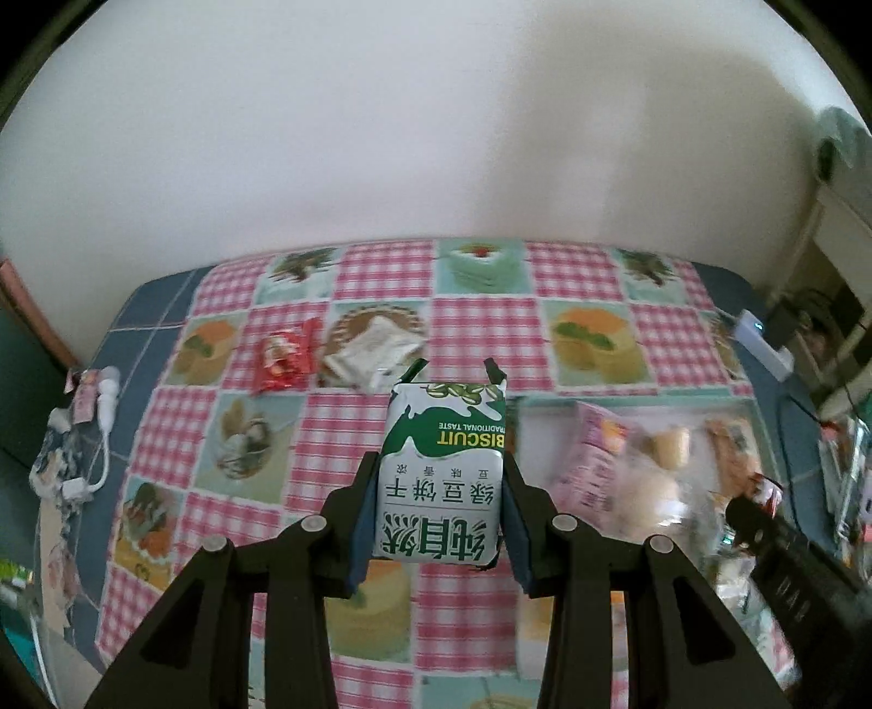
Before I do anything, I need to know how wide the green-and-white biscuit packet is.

approx. 0.038m

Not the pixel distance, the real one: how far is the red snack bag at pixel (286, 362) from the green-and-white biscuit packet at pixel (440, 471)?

approx. 0.259m

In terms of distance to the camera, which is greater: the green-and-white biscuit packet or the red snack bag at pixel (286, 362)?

the red snack bag

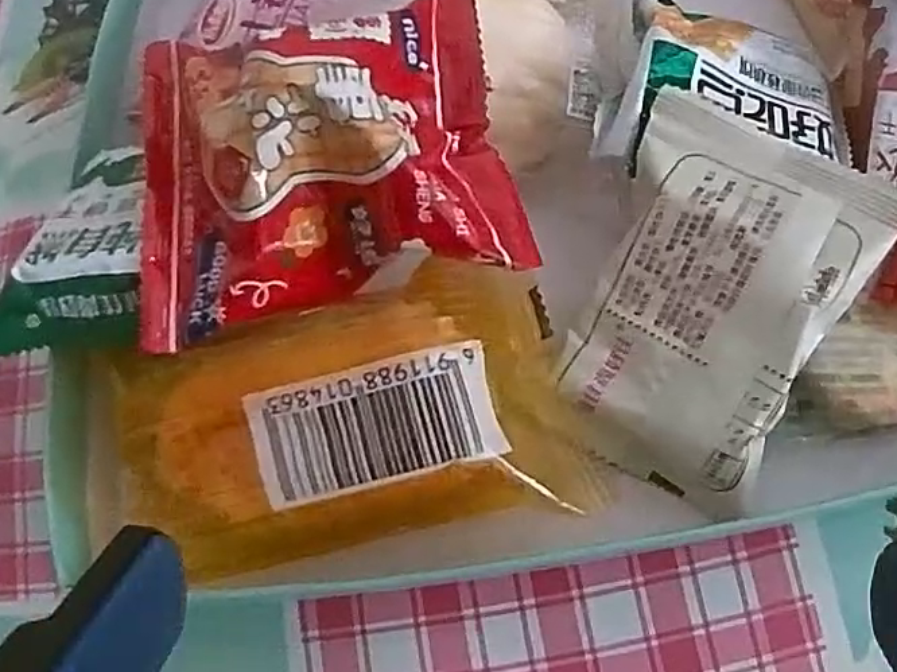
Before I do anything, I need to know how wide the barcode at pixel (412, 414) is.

approx. 0.023m

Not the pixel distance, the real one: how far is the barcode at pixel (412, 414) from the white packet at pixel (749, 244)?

approx. 0.079m

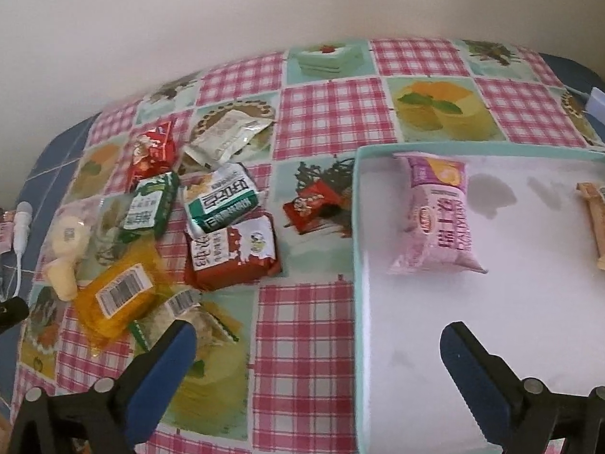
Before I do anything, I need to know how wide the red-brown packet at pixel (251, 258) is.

approx. 0.044m

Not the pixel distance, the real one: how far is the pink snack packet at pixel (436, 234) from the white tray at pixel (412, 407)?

approx. 0.110m

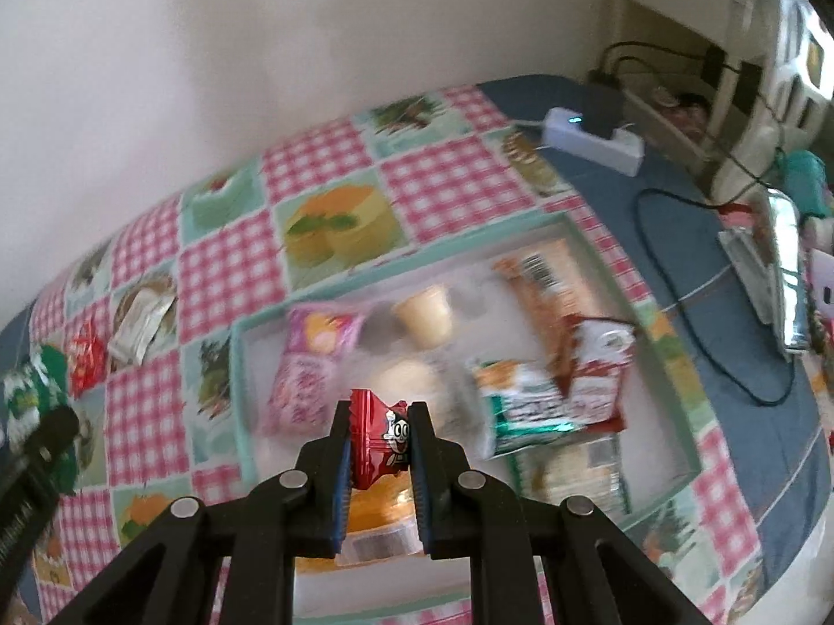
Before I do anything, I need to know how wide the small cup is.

approx. 0.032m

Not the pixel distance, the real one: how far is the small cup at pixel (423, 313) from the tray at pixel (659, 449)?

approx. 0.201m

